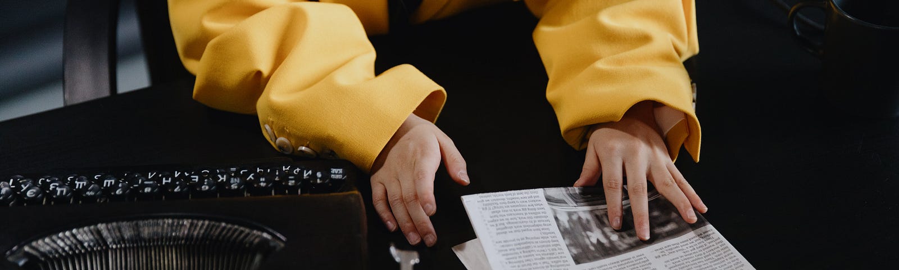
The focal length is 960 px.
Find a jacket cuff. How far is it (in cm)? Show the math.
Location: (348, 115)
Edge pixels: (263, 131), (445, 94)
Apparent size = sqrt((445 - 263)^2 + (131 - 94)^2) = 186 px
Physical size: about 16.9 cm
Distance = focal length * physical size / apparent size = 960 * 16.9 / 186 = 87.2 cm
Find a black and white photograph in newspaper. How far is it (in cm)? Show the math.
Location: (598, 229)
Edge pixels: (553, 215), (708, 224)
Apparent size = sqrt((708 - 553)^2 + (224 - 215)^2) = 155 px
Physical size: about 12.8 cm
Distance = focal length * physical size / apparent size = 960 * 12.8 / 155 = 79.3 cm
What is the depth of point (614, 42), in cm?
95.1
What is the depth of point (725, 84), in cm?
98.8
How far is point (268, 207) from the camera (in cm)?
74.4
